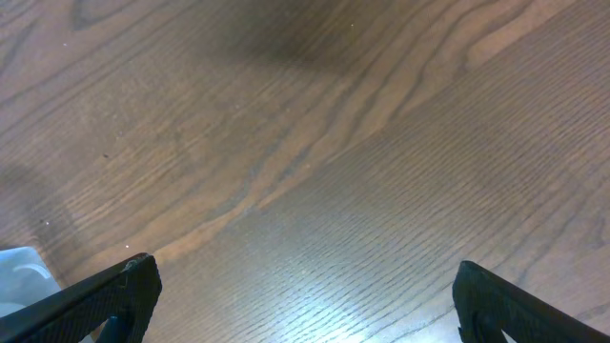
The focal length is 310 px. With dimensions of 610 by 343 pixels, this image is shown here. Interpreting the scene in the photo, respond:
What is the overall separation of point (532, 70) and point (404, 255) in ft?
0.639

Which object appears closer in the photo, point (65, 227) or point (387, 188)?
point (387, 188)

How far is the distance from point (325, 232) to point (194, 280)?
0.135 m

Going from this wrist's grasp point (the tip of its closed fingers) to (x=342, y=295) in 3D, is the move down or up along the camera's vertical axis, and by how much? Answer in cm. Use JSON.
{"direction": "down", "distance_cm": 7.9}

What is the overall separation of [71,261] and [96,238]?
37 millimetres

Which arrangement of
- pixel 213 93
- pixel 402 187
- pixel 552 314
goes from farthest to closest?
pixel 213 93, pixel 402 187, pixel 552 314

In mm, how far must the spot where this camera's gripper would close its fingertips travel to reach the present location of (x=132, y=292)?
48

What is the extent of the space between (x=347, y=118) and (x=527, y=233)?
0.603 ft

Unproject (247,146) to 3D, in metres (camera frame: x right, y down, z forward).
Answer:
(-0.052, -0.023, 0.292)

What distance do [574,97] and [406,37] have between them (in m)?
0.149

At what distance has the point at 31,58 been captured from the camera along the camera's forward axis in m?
0.321

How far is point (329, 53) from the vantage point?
28.4 centimetres

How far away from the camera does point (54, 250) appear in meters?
0.315

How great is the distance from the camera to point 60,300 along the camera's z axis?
0.066m

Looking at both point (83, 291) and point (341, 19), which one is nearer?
point (83, 291)

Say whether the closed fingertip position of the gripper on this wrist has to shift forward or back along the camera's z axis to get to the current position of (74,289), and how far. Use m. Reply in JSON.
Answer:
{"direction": "back", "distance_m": 0.024}

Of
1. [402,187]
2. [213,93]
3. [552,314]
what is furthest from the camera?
[213,93]

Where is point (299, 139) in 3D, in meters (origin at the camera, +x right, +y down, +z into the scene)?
(-0.002, -0.028, 0.287)

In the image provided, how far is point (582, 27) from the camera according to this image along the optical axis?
0.850 feet

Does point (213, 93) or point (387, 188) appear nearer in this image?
point (387, 188)

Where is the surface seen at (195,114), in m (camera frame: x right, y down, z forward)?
(-0.103, -0.054, 0.299)

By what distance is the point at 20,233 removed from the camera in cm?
32.0

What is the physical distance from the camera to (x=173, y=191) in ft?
0.986

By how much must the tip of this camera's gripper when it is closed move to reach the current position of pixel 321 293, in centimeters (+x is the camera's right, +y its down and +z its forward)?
(1.8, 7.8, 18.8)

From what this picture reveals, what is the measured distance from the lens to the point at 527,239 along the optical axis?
0.262 meters

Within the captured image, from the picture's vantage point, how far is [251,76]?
0.293 metres

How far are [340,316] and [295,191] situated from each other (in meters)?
0.121
